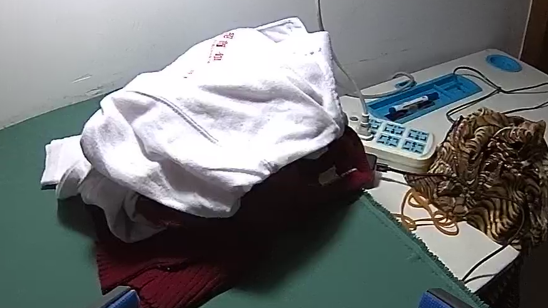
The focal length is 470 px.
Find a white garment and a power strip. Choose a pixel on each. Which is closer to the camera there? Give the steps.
White garment: pixel (199, 130), depth ≈ 39.6 cm
Power strip: pixel (403, 147), depth ≈ 72.2 cm
Compare the depths: 39.6 < 72.2
Closer: white garment
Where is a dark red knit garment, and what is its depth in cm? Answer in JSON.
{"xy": [199, 257], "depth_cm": 40.8}
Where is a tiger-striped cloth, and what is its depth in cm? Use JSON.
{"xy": [490, 175], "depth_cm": 62.3}
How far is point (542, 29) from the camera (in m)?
1.136
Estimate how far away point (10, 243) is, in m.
0.450
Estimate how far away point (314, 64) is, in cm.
46.4
